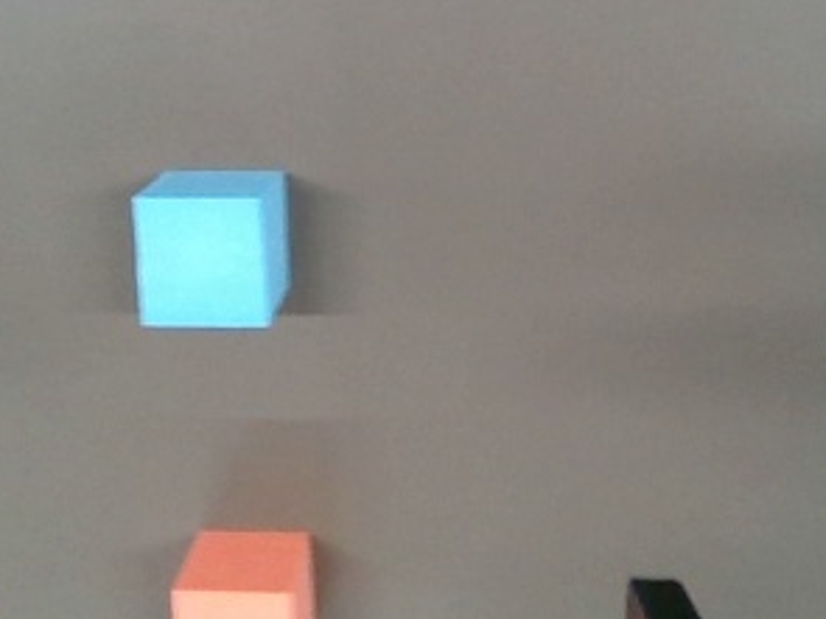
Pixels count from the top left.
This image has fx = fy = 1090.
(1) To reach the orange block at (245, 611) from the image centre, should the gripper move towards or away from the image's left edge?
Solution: towards
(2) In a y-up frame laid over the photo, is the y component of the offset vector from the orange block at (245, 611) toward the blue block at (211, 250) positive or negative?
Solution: positive
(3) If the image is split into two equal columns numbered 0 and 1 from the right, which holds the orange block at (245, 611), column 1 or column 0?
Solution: column 1
